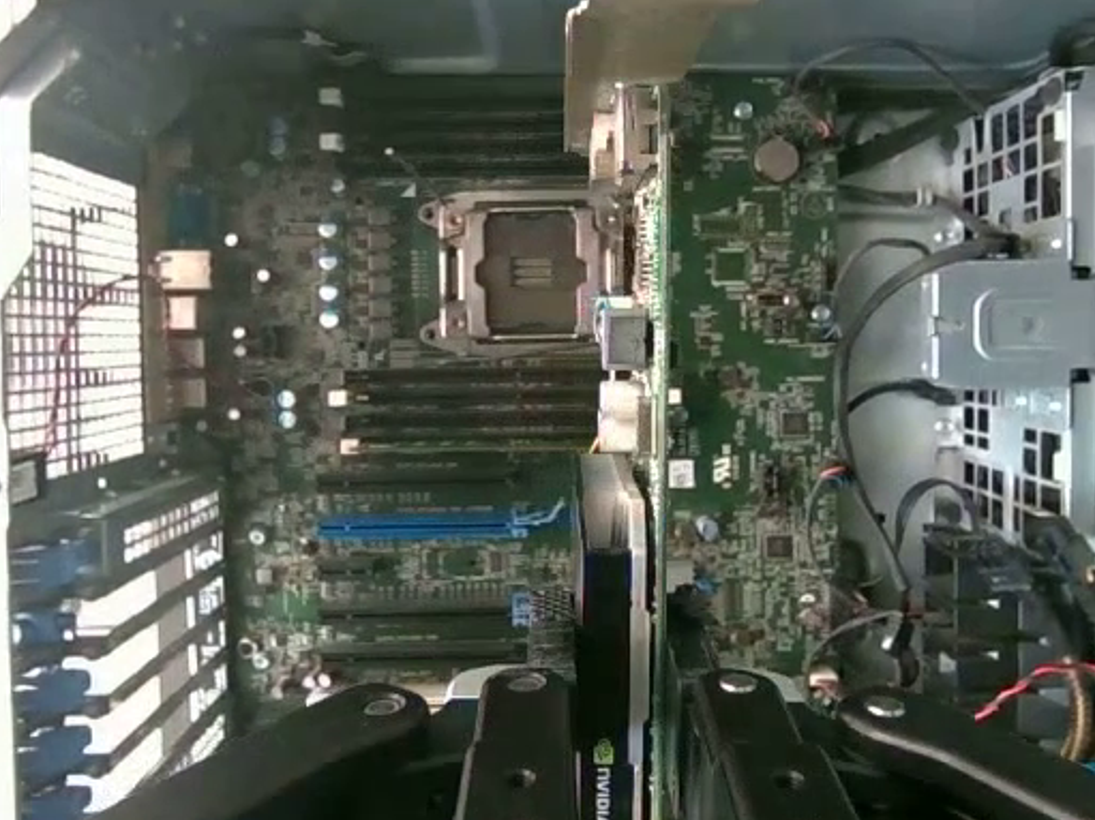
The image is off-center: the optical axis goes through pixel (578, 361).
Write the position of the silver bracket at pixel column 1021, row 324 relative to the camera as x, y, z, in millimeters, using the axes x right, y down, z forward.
(166, -14, 315)
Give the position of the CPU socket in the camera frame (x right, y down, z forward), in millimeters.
(-24, -48, 389)
